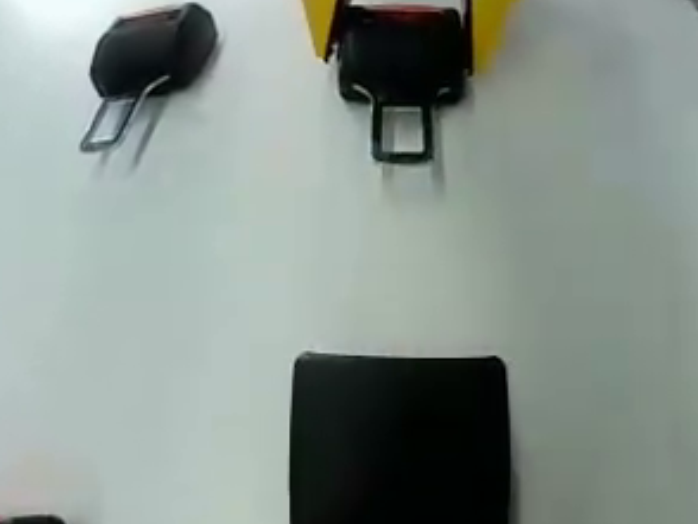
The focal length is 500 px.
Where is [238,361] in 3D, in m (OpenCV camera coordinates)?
(-0.032, 0.028, 0.140)

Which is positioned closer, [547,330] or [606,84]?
[547,330]

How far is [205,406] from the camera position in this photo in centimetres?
13.4

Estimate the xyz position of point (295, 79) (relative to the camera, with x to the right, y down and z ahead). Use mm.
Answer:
(-23, -76, 198)

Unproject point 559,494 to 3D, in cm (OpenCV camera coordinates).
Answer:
(5.7, 6.2, 11.7)

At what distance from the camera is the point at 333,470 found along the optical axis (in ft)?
0.315

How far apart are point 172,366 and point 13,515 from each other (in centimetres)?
7.5

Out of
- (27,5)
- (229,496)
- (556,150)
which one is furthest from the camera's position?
(27,5)

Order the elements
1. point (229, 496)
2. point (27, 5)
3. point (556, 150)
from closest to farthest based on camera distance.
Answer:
point (229, 496) < point (556, 150) < point (27, 5)

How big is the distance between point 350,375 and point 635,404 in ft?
0.291

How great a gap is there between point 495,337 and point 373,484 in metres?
0.064

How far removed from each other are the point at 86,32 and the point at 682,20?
1.132ft

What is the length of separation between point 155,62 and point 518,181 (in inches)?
5.87

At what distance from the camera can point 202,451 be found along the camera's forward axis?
12.8cm

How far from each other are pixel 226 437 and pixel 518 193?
12.2cm

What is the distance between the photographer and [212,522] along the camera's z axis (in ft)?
0.387

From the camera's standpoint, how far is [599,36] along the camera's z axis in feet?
0.703

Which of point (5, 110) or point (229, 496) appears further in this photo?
point (5, 110)

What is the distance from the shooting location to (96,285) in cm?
15.6

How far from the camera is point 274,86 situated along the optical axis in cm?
19.6

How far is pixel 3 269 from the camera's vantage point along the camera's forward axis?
16.2 cm

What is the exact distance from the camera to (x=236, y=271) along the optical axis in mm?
154

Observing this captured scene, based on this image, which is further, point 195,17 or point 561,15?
point 561,15
